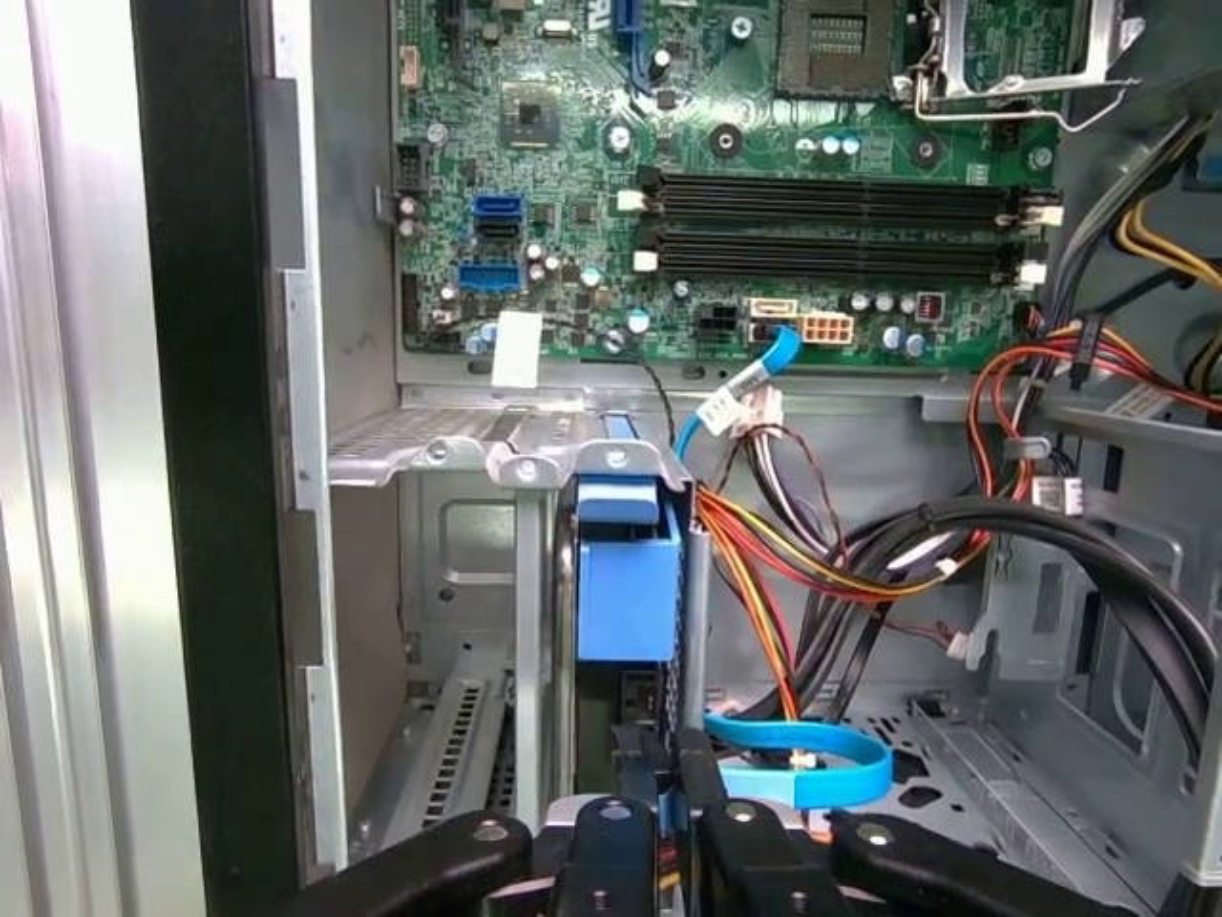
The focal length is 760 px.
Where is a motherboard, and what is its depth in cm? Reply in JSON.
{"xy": [669, 176], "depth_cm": 27.5}
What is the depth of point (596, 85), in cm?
27.4
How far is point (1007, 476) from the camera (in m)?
0.289
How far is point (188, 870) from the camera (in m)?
0.349
